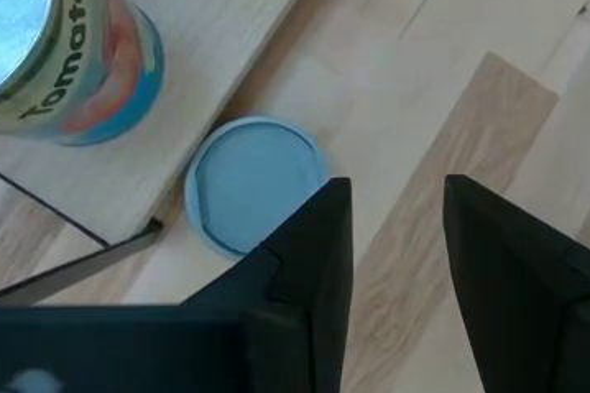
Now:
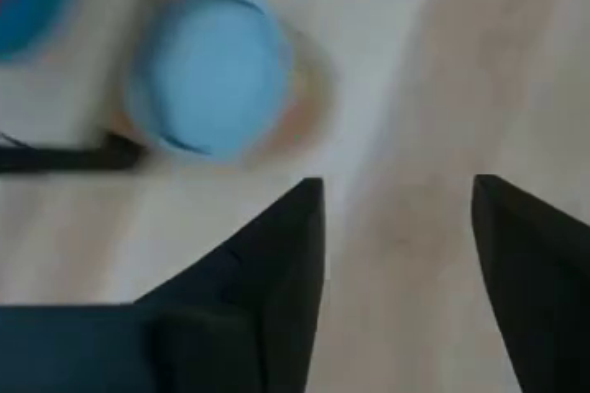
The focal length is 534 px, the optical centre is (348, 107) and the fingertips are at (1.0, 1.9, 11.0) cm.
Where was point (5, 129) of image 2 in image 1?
[85, 221]
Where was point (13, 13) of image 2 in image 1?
[117, 121]
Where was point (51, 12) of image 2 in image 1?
[140, 117]
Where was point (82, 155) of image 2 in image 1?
[134, 241]
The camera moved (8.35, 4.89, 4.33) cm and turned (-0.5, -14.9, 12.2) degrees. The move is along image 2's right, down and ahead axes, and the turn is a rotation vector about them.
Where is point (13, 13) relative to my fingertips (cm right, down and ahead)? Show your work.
Match in image 1: (117, 121)
Lens distortion: small
Without the rotation = (117, 121) rotated by (0.5, 14.9, -12.2) degrees = (274, 146)
Disparity in x = 274 - 13 = 261 px
Pixels from centre = 274 - 348 = -74 px
Depth = (focal length × move right - pixels from centre × move ahead) / disparity = (534 × 8.35 - (-74) × 4.33) / 261 = (4458.9 - (-320.42)) / 261 = 4779.32 / 261 = 18.3 cm
Right of the camera = (x - centre x) × depth / focal length = (13 - 348) × 18.3 / 534 = -11.5 cm
Down from the camera = (y - centre y) × depth / focal length = (13 - 107) × 18.3 / 534 = -3.2 cm
From the fingertips = (right, down, depth) - fingertips = (-11.5, -3.2, 18.3) - (1.0, 1.9, 11.0) = (-12.5, -5.1, 7.3) cm
Would closing now pinch that exact spot? no
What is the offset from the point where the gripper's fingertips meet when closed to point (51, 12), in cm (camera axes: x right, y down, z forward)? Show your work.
Match in image 1: (140, 117)
Lens distortion: small
Without the rotation = (140, 117) rotated by (0.5, 14.9, -12.2) degrees = (293, 139)
Disparity in x = 293 - 51 = 242 px
Pixels from centre = 293 - 348 = -55 px
Depth = (focal length × move right - pixels from centre × move ahead) / disparity = (534 × 8.35 - (-55) × 4.33) / 242 = (4458.9 - (-238.15)) / 242 = 4697.05 / 242 = 19.4 cm
Right of the camera = (x - centre x) × depth / focal length = (51 - 348) × 19.4 / 534 = -10.8 cm
Down from the camera = (y - centre y) × depth / focal length = (12 - 107) × 19.4 / 534 = -3.5 cm
From the fingertips = (right, down, depth) - fingertips = (-10.8, -3.5, 19.4) - (1.0, 1.9, 11.0) = (-11.8, -5.4, 8.4) cm
Would closing now pinch that exact spot? no
